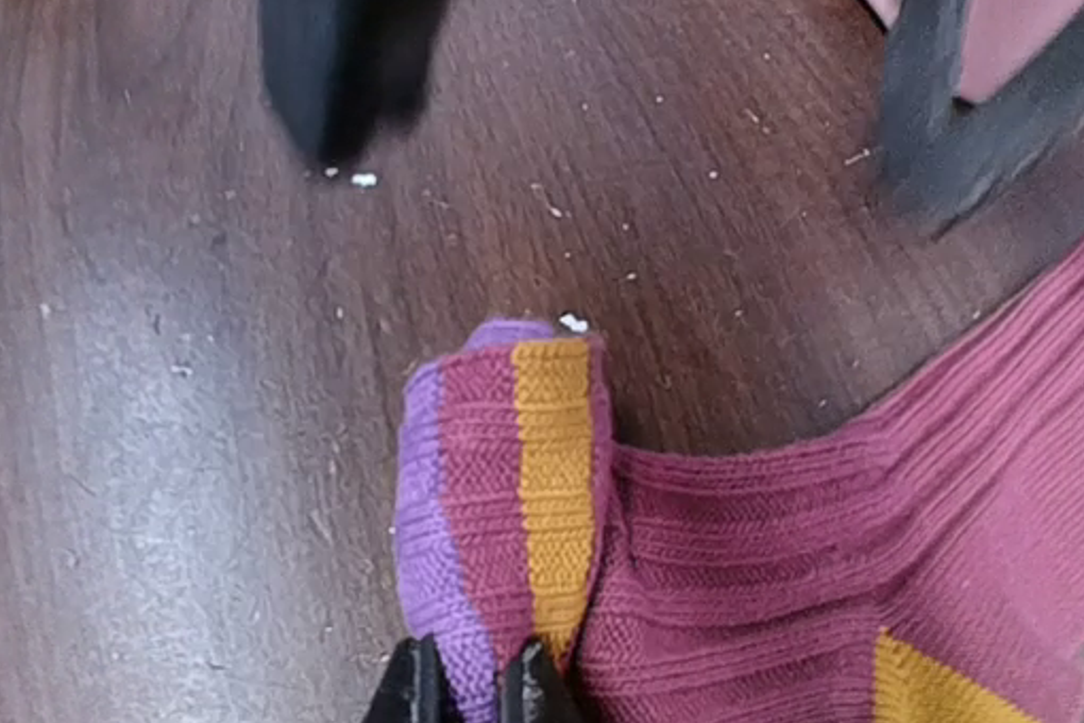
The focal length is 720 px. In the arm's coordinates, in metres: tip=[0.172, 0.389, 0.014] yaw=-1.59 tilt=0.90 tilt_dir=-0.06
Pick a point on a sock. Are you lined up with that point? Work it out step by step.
Sock: pixel (855, 611)
Going straight down, the gripper lands at: (472, 668)
Gap right in the picture ≈ 0.064 m
Gap up in the picture ≈ 0.002 m
Picture right, in the arm's axes = (cos(yaw), sin(yaw)) = (cos(-1.59), sin(-1.59)) = (-0.019, -1.000)
Picture up, in the arm's axes = (-sin(yaw), cos(yaw)) = (1.000, -0.019)
Move = gap right * picture right + gap up * picture up = 0.064 * (-0.019, -1.000) + 0.002 * (1.000, -0.019) = (0.001, -0.064) m
New position = tip + move = (0.172, 0.389) + (0.001, -0.064) = (0.173, 0.325) m
Length of the move = sqrt(0.001^2 + (-0.064)^2) = 0.064 m
Lined up (within 0.02 m)? 0.064 >= 0.02, so no
